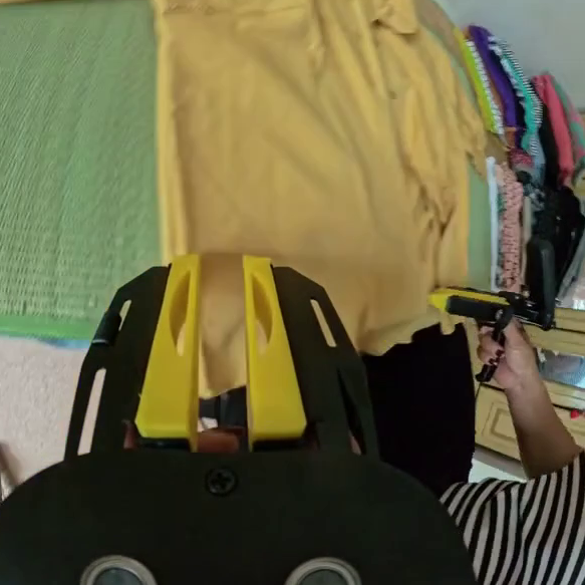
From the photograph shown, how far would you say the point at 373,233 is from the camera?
27.3 cm

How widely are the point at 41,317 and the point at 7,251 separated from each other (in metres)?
0.05

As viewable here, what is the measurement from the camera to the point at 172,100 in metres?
0.15

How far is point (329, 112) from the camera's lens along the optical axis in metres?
0.23

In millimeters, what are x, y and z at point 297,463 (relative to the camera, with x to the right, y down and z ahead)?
(3, 36, 55)

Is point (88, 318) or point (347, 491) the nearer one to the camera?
point (347, 491)

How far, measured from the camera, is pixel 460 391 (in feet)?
1.32

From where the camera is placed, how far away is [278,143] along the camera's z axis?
7.90 inches

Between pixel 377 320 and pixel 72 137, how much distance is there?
0.31 metres

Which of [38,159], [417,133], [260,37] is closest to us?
[38,159]

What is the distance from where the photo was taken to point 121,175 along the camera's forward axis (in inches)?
5.80

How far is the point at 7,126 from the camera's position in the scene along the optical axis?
0.311 ft

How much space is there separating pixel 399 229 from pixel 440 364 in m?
0.22

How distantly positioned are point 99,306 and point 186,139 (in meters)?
0.12

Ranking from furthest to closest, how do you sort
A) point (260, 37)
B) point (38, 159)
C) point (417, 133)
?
point (417, 133), point (260, 37), point (38, 159)

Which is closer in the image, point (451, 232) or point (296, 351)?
point (296, 351)

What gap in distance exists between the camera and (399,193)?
0.30 metres

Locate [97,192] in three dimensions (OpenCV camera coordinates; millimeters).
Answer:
(-119, -63, 140)

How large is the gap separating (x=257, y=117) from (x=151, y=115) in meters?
0.08

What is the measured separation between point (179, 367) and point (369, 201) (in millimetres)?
248

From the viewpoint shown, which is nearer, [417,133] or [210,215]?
[210,215]

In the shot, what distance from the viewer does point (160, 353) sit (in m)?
0.07

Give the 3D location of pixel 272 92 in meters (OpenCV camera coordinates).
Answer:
(-0.008, -0.159, 0.193)
